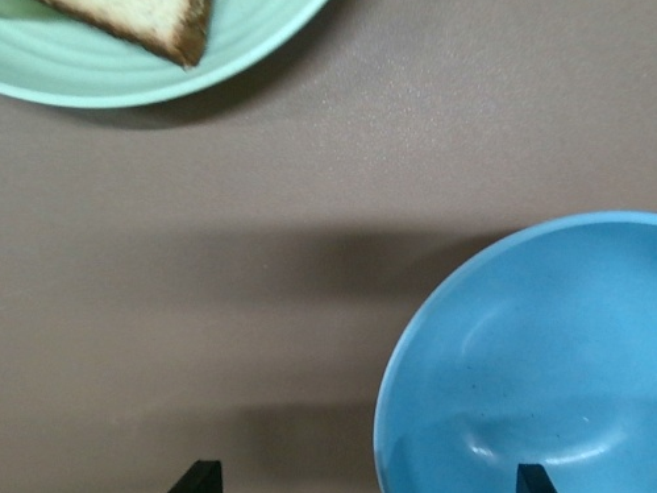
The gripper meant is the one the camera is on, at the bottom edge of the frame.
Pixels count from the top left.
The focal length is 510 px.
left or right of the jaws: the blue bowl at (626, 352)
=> Confirmed: right.
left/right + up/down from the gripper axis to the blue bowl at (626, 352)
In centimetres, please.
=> To line the gripper up with the blue bowl at (626, 352) in its own frame, it should move 9.2 cm right and 3.5 cm up.
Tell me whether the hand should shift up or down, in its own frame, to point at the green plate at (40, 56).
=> In gripper coordinates, the vertical direction toward the green plate at (40, 56) is up.
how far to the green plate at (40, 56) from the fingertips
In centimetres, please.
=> The fingertips are 17.4 cm from the green plate at (40, 56).
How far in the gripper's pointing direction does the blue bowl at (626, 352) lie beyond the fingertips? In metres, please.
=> 0.025 m along the approach axis.
